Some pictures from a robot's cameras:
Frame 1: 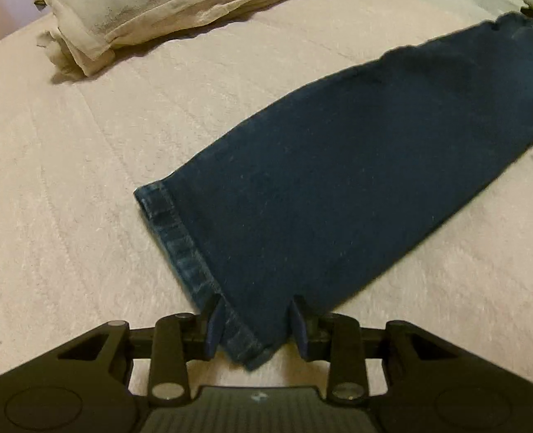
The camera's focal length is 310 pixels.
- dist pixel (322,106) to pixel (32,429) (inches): 8
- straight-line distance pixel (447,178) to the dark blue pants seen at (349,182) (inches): 3
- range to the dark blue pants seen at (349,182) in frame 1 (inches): 7
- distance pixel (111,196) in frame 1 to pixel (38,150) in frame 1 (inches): 5
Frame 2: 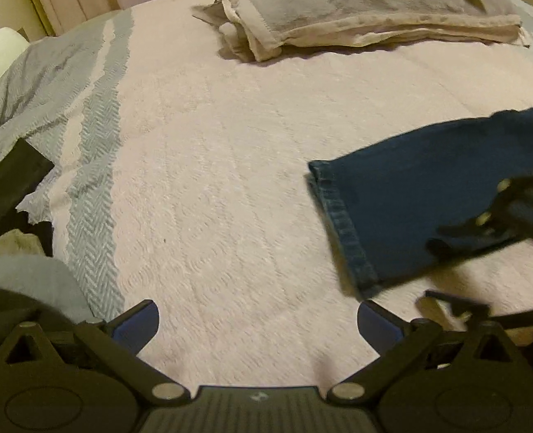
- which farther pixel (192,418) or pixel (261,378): pixel (261,378)
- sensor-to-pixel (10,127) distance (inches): 19
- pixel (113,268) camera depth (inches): 11
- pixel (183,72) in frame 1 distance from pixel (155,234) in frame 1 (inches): 8
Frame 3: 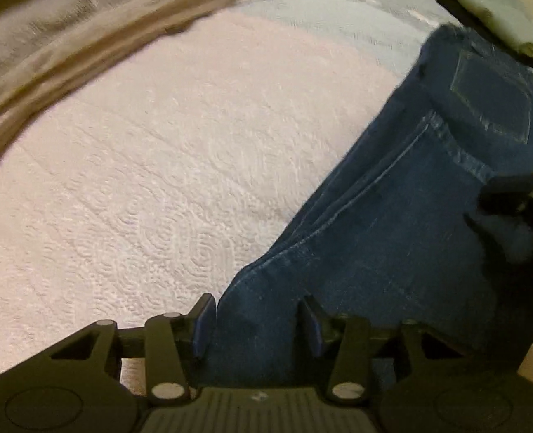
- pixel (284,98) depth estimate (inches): 9
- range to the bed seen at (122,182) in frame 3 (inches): 7
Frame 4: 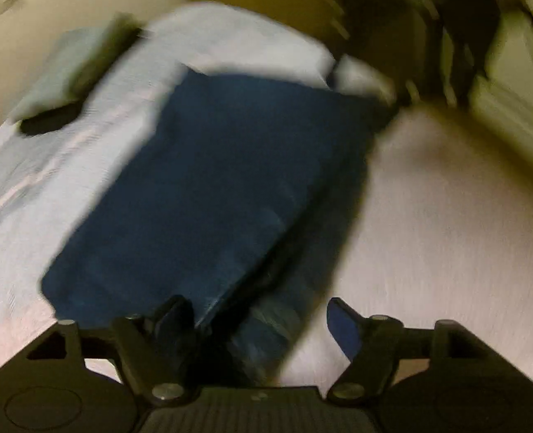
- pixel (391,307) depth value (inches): 7
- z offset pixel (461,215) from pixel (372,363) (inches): 5
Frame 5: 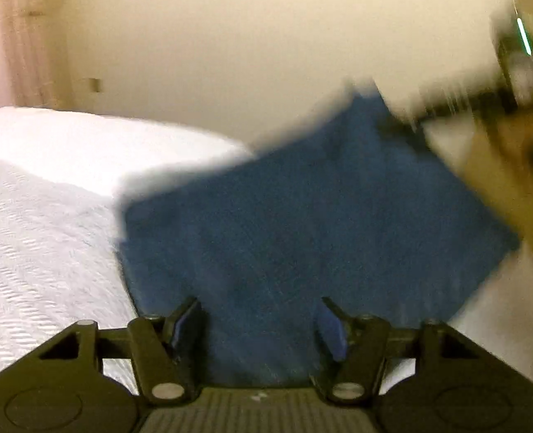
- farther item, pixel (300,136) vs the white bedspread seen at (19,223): white bedspread seen at (19,223)
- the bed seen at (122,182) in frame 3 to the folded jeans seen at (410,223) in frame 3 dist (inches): 7
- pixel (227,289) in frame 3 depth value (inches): 6
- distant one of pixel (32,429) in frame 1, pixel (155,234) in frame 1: pixel (155,234) in frame 1
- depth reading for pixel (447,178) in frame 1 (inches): 7
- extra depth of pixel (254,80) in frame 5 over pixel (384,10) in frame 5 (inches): 15
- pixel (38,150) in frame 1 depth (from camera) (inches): 9
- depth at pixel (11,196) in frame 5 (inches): 15
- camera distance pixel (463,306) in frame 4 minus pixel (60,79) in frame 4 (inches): -10
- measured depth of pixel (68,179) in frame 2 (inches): 14
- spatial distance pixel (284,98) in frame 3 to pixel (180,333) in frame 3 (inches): 8
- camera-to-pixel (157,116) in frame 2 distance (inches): 16
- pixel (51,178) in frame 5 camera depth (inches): 17
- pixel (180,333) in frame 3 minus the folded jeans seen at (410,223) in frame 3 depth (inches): -3
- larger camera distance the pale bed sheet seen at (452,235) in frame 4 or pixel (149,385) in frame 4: pale bed sheet seen at (452,235) in frame 4
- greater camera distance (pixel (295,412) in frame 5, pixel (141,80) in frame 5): pixel (141,80) in frame 5
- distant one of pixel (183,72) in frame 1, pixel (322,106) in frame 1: pixel (183,72) in frame 1
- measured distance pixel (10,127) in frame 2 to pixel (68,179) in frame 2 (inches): 14
